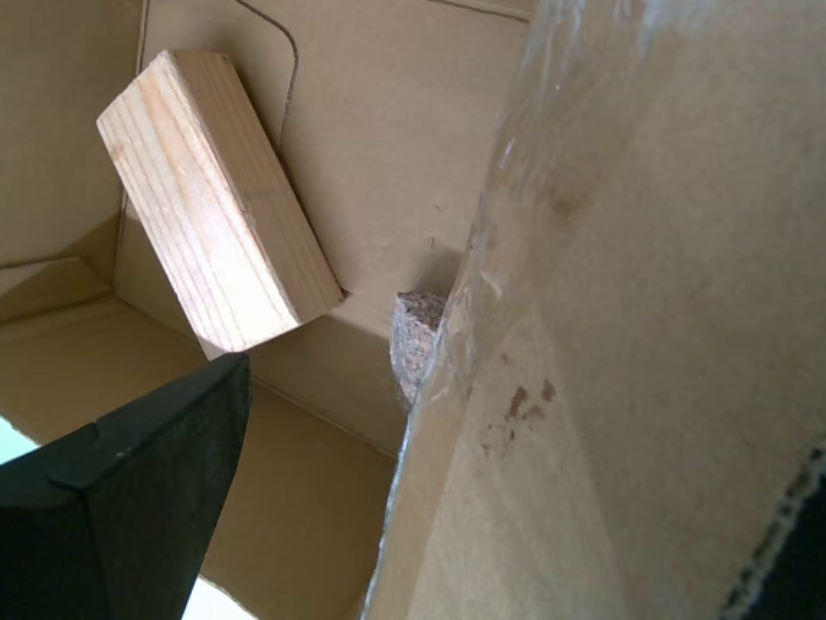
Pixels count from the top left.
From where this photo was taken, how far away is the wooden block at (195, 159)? It's roughly 23.3 centimetres from the lens.
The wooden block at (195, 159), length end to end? About 12.3 centimetres, I think.
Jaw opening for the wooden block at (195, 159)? I'd estimate 6.8 centimetres.
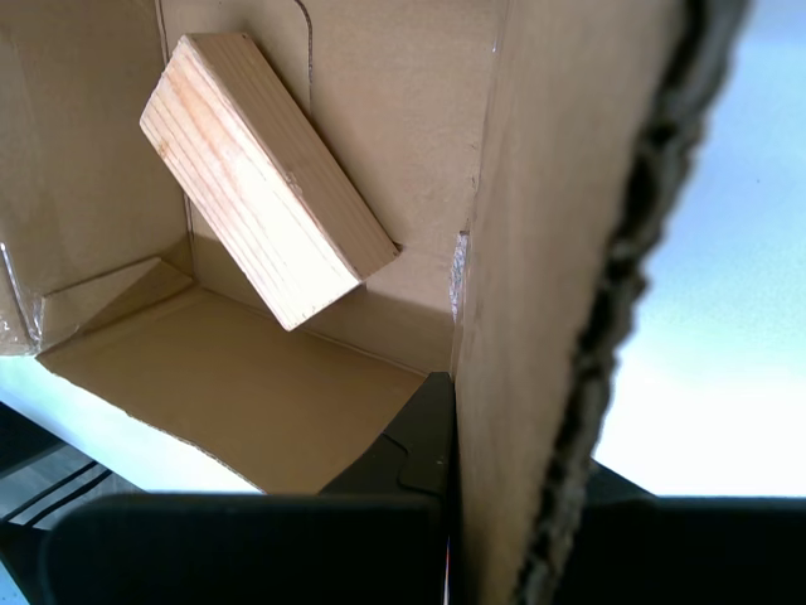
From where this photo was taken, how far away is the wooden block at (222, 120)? It's roughly 20.9 centimetres from the lens.
